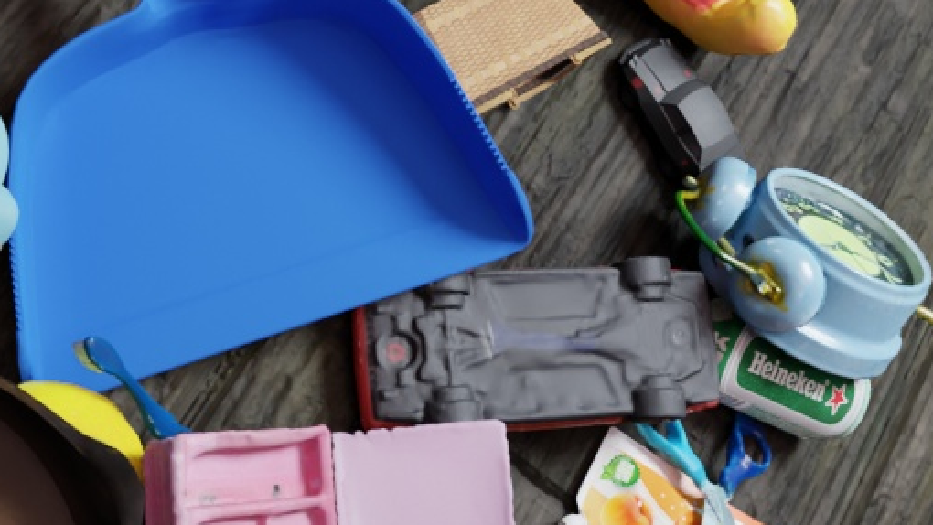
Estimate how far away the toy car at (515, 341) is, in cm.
83.4
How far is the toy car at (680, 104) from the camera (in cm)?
92.4
